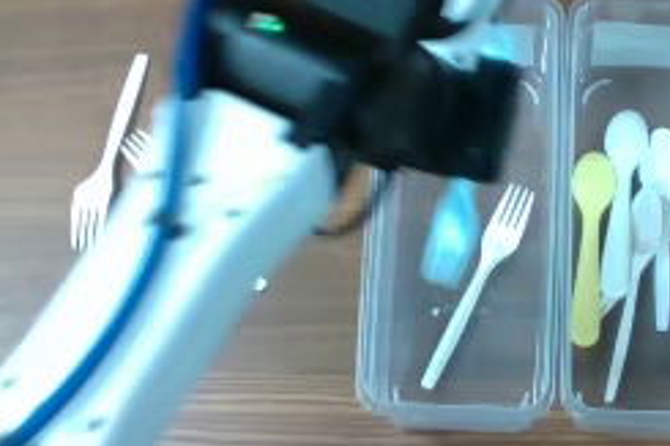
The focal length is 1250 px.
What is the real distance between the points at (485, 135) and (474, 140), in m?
0.007
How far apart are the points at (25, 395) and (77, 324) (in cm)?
3.0
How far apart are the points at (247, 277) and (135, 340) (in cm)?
6.0
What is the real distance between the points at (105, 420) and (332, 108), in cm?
14.2
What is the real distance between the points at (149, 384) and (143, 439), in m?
0.026
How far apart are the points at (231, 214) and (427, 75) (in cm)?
17.7
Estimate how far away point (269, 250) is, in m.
0.489
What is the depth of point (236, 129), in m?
0.470
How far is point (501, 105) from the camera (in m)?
0.648
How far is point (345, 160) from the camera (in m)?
0.513
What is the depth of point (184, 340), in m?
0.453
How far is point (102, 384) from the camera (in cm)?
43.0
